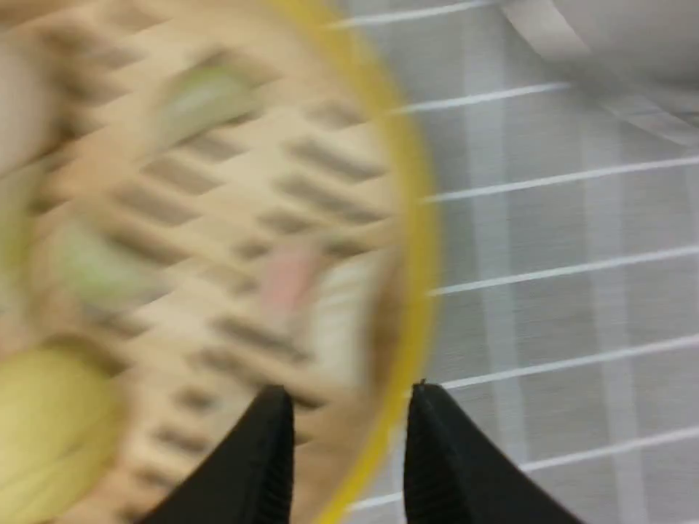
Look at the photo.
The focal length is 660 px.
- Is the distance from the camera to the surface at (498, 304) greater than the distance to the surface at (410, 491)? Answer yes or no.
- yes
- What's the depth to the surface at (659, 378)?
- 0.278m
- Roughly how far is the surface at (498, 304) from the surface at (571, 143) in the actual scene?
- 0.074m
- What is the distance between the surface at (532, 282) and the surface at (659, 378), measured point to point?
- 0.067m
